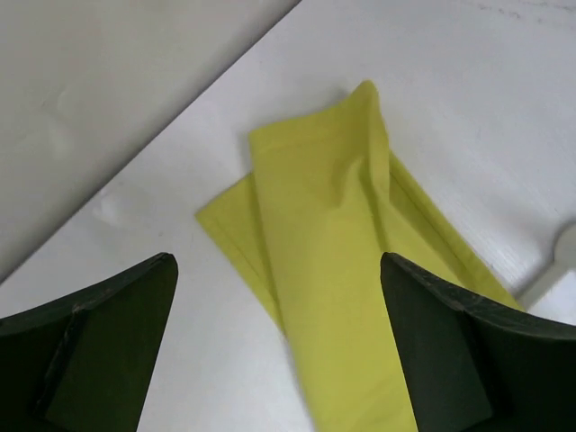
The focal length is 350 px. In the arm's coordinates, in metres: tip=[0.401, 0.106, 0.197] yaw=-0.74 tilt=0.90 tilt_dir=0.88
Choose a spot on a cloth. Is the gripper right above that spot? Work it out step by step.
Cloth: pixel (327, 202)
Where the gripper would land: (297, 240)
Error right in the picture: about 0.028 m
Error up in the picture: about 0.035 m
Picture right, in the arm's axes = (cos(yaw), sin(yaw)) = (cos(-0.74), sin(-0.74)) = (0.738, -0.674)
Picture up, in the arm's axes = (-sin(yaw), cos(yaw)) = (0.674, 0.738)
Move = error right * picture right + error up * picture up = 0.028 * (0.738, -0.674) + 0.035 * (0.674, 0.738) = (0.044, 0.007) m
Target = tip + move = (0.401, 0.106) + (0.044, 0.007) = (0.445, 0.113) m
Length of the move = sqrt(0.044^2 + 0.007^2) = 0.045 m
Lined up (within 0.02 m)? 0.045 >= 0.02, so no
